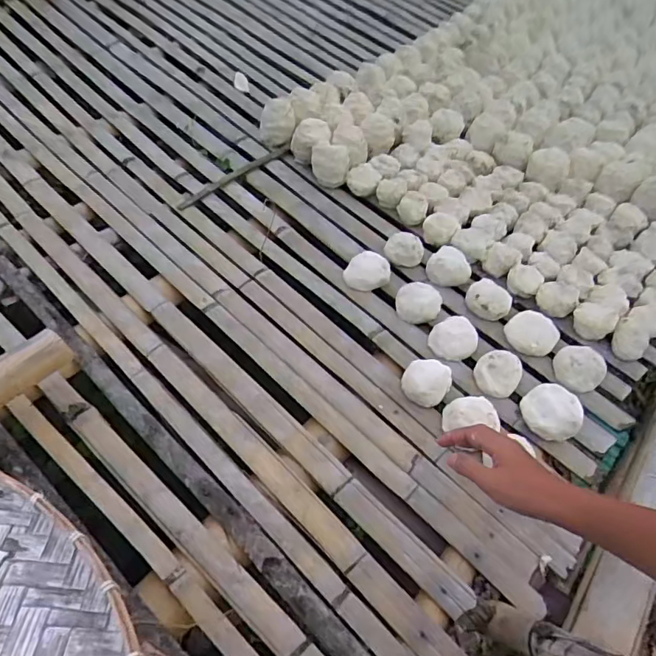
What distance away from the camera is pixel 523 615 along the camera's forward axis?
65.4 centimetres

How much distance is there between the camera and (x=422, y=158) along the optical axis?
3.804ft

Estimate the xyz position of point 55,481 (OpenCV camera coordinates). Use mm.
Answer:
(-372, 210, 711)

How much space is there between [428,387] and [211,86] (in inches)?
38.23

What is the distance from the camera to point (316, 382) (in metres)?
0.838

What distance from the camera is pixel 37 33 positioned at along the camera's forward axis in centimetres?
136.4

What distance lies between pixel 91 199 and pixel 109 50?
22.30 inches

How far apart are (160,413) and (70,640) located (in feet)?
1.238

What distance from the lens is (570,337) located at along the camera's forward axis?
910mm

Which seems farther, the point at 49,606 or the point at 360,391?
the point at 360,391

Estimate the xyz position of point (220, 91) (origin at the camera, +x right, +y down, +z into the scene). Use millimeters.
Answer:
(-268, -591, 1304)

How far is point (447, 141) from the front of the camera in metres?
1.186

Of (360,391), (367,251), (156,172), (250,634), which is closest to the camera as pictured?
(250,634)

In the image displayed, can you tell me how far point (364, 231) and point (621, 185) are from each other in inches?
22.17

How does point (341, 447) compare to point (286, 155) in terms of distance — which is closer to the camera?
point (341, 447)

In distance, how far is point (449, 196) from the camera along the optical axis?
3.542 ft

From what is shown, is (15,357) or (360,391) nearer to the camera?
(15,357)

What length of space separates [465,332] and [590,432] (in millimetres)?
242

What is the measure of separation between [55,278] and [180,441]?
1.340 ft

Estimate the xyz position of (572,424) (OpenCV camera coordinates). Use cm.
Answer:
(36.4, 14.4, 77.6)

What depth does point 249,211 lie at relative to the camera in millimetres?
1076

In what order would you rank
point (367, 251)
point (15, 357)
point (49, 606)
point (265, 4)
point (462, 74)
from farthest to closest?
point (265, 4) → point (462, 74) → point (367, 251) → point (15, 357) → point (49, 606)

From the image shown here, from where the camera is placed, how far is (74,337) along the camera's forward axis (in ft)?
2.824
